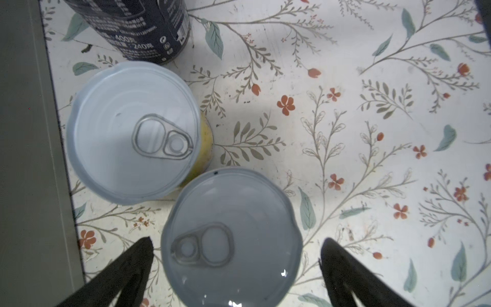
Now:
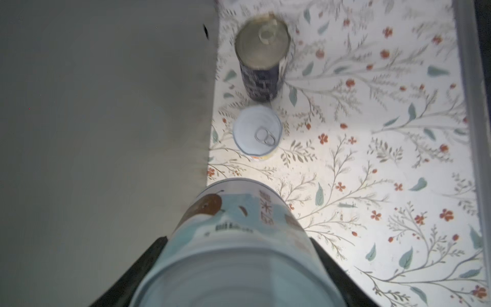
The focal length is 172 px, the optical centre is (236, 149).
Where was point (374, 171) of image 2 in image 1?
[380, 137]
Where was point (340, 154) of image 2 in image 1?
[322, 124]
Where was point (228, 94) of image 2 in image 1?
[83, 65]
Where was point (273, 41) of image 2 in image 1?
out of view
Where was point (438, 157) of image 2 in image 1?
[460, 86]
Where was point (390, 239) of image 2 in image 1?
[430, 243]
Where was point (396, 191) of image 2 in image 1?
[419, 159]
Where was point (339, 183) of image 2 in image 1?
[332, 177]
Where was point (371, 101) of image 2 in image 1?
[346, 18]
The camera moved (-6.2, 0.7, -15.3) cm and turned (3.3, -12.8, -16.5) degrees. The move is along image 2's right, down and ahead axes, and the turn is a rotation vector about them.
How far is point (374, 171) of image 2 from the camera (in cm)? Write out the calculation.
In image 1: (380, 137)
Lens distortion: small
Corrected for the turn = (380, 137) rotated by (-3.3, 12.8, 16.5) degrees = (458, 204)
Disparity in x = 458 − 374 = 84 px
Pixels from centre = 458 − 236 = 222 px
Depth = (focal length × move right − pixels from centre × move ahead) / disparity = (172 × (-6.2) − 222 × (-15.3)) / 84 = (-1066.4 − (-3396.6)) / 84 = 2330.2 / 84 = 27.7 cm
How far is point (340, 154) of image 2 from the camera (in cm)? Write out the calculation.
In image 1: (322, 124)
Lens distortion: small
Corrected for the turn = (322, 124) rotated by (-3.3, 12.8, 16.5) degrees = (379, 166)
Disparity in x = 379 − 340 = 39 px
Pixels from centre = 379 − 236 = 143 px
Depth = (focal length × move right − pixels from centre × move ahead) / disparity = (172 × (-6.2) − 143 × (-15.3)) / 39 = (-1066.4 − (-2187.9)) / 39 = 1121.5 / 39 = 28.8 cm
